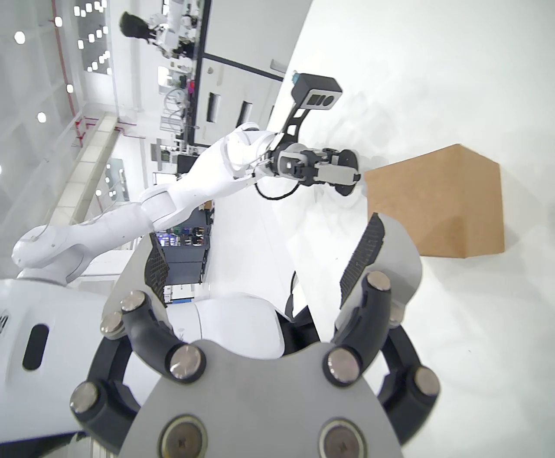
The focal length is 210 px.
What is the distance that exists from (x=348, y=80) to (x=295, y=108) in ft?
0.439

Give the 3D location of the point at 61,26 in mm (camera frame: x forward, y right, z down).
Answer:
(3910, -4339, -4117)

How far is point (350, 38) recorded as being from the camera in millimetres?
343

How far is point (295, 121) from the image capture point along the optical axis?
1.120ft

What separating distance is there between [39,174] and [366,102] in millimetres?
6193

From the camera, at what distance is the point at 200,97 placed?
0.864 m

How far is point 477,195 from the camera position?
14.0 centimetres

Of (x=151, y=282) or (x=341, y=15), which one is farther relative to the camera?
(x=341, y=15)

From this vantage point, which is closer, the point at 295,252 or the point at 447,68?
the point at 447,68

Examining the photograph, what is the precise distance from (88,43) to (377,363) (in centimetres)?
701.9

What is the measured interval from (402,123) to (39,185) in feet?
20.516

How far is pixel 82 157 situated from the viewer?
191.51 inches

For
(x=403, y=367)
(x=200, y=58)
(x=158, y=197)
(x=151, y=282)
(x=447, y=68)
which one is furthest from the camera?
(x=200, y=58)

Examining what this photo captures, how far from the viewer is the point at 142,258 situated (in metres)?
0.096

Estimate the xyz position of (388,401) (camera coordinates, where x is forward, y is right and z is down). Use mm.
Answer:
(62, 40, 59)

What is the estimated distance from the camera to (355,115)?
1.098ft

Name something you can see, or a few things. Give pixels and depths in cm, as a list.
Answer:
- carton [439,203]: 14.8 cm

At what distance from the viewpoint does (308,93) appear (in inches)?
10.53
